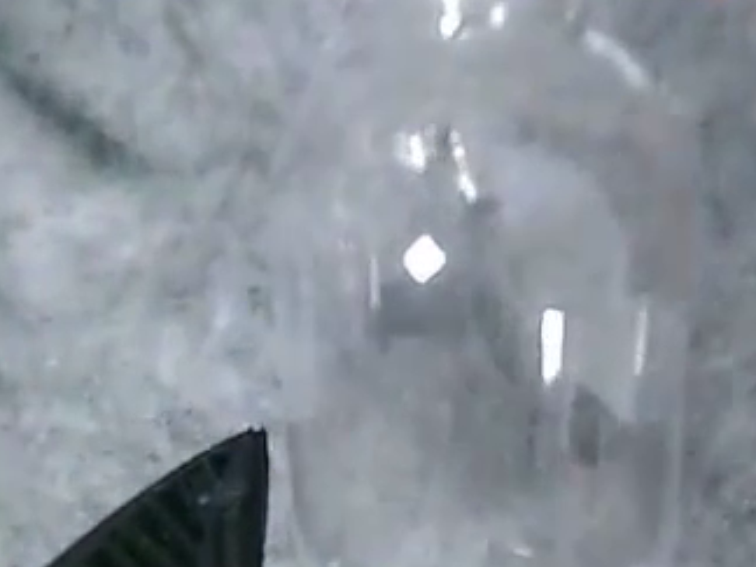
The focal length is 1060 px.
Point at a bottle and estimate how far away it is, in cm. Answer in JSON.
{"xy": [486, 290], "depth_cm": 13.6}
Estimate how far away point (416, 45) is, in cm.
12.3
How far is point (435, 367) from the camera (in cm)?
14.1
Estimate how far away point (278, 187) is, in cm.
13.0
